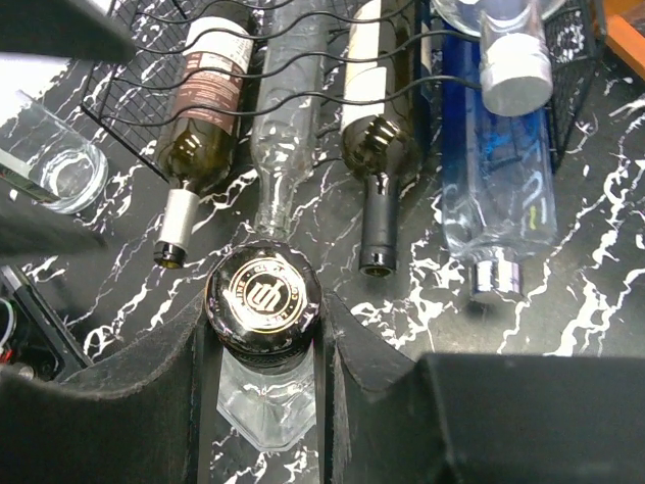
Which horizontal direction in the camera image points from the black cap at pixel (263, 292) toward the blue bottle at pixel (497, 177): left or right?
[A] right
[B] left
Answer: A
If the dark bottle at pixel (197, 139) were pushed sideways toward the image's nearest edge, would it go left or right?
[A] right
[B] left
Answer: B
The wine rack at pixel (128, 96) sits toward which compass direction, west or east, if this photo was taken with the camera level and looking north?
[A] east
[B] west
Answer: B
If the blue bottle at pixel (497, 177) had been mistakenly moved to exactly where the dark bottle at pixel (197, 139) is, which way would it need to go back in the image, left or right?
[A] right
[B] left
Answer: A
If you stood in front of the camera looking at it, would the wine rack at pixel (128, 96) be on your left?
[A] yes
[B] no
Answer: B
Is the sign of range_to(the black cap at pixel (263, 292)) minus range_to(the dark bottle at pixel (197, 139)) negative or positive?
[A] negative
[B] positive
Answer: A
